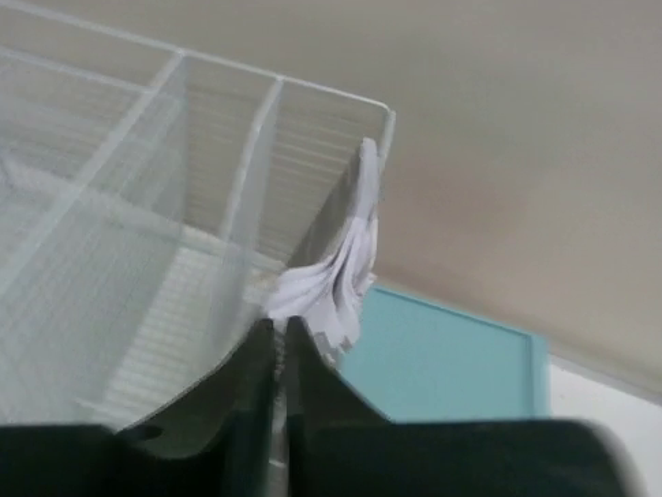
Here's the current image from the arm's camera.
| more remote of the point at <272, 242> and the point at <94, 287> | The point at <272, 242> |
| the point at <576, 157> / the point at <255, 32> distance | 293 mm |
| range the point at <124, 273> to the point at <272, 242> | 195 mm |
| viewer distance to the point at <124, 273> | 447 mm |
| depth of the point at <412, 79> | 457 mm |
